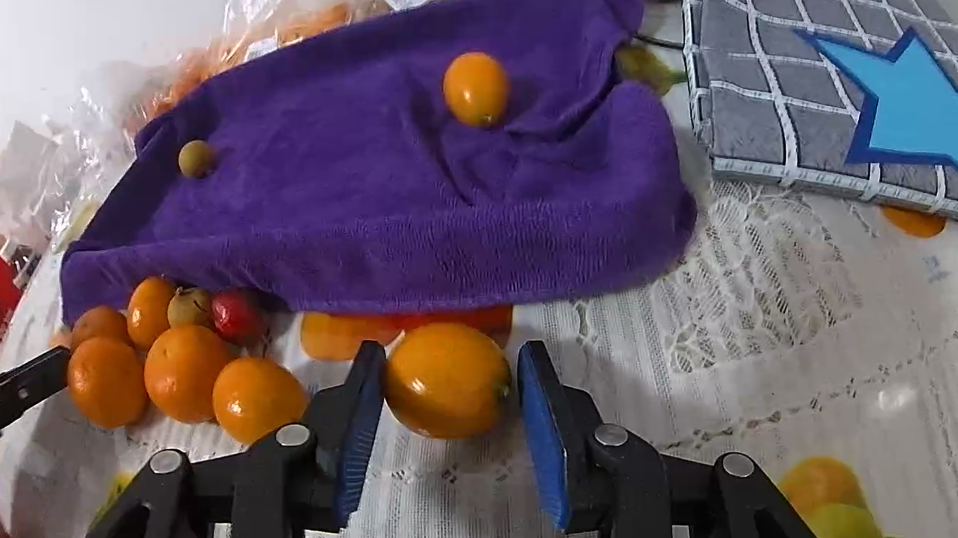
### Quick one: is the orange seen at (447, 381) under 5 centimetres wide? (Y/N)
Y

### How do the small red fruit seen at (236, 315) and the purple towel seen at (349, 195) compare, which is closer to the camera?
I'd say the small red fruit.

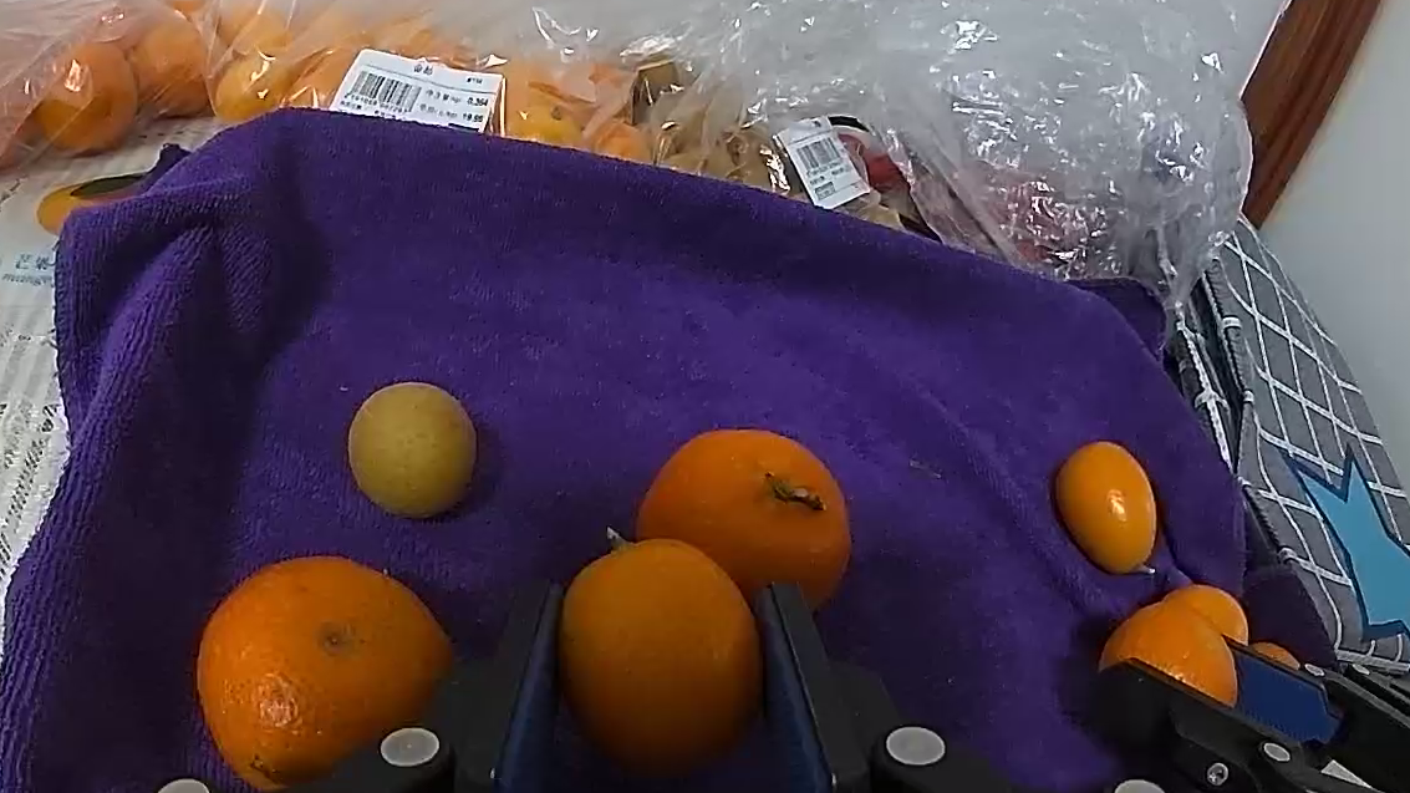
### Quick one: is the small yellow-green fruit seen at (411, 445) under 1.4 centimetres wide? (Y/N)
N

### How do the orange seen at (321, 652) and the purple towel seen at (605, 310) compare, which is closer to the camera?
I'd say the orange.

